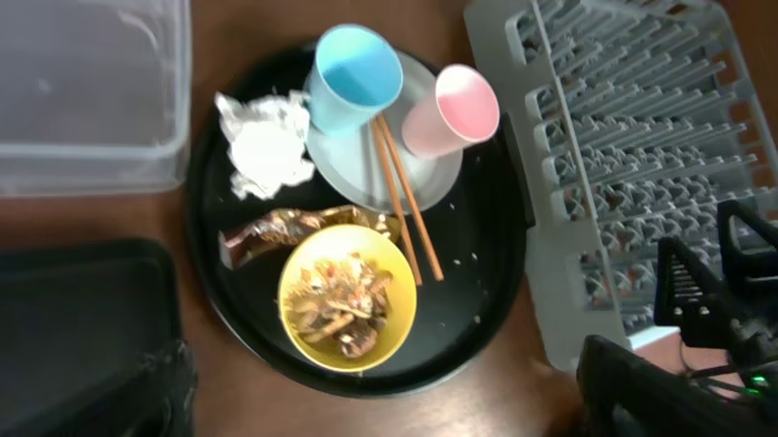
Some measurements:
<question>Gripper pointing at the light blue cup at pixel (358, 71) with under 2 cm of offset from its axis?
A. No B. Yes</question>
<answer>A. No</answer>
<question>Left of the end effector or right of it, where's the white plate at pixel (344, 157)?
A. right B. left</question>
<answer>B. left</answer>
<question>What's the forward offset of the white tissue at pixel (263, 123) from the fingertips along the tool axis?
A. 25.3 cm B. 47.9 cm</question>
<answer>A. 25.3 cm</answer>
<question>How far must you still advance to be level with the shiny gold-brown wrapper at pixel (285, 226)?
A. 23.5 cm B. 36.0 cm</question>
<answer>A. 23.5 cm</answer>
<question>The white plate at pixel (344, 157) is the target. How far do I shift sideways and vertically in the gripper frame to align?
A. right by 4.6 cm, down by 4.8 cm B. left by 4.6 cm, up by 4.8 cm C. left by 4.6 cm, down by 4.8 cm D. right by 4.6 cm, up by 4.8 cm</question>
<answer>C. left by 4.6 cm, down by 4.8 cm</answer>
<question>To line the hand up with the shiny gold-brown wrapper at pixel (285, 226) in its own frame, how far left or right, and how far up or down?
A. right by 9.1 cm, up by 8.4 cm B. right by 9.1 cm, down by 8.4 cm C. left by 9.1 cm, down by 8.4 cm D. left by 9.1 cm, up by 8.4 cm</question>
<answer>C. left by 9.1 cm, down by 8.4 cm</answer>
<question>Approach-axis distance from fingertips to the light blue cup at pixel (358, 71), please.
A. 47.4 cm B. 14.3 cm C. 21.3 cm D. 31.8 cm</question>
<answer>D. 31.8 cm</answer>
